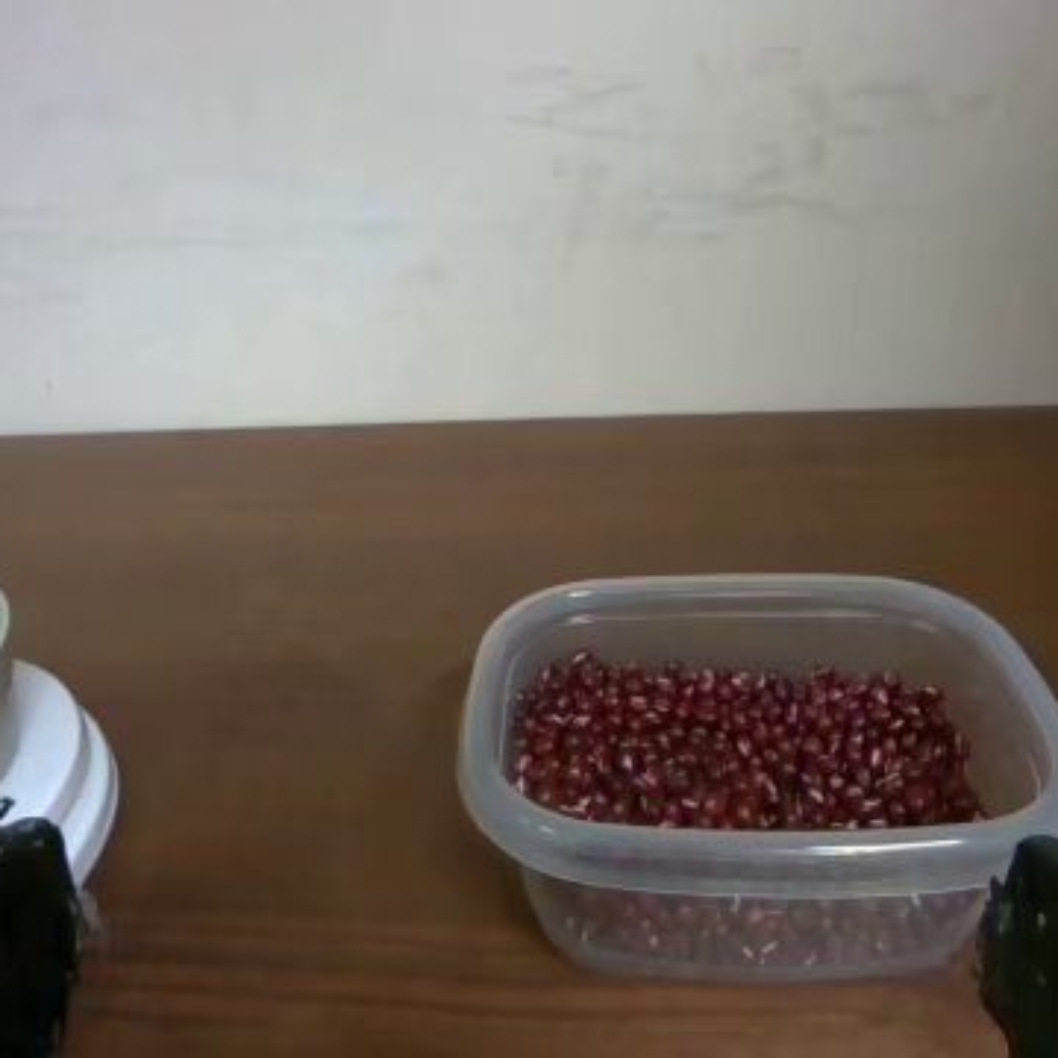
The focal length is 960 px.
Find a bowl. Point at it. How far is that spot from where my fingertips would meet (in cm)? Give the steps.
Where the fingertips would meet: pixel (542, 877), depth: about 9.5 cm
Bowl: pixel (706, 906), depth: about 23.8 cm
Forward = object depth - fingertip depth = 23.8 - 9.5 = 14.3 cm
Right of the fingertips: about 4.1 cm
Down from the fingertips: about 6.0 cm
Total distance = sqrt(forward^2 + right^2 + down^2) = sqrt(14.3^2 + 4.1^2 + 6.0^2) = 16.0 cm
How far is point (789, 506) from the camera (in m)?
0.507
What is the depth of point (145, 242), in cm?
58.3
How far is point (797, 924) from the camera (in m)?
0.241
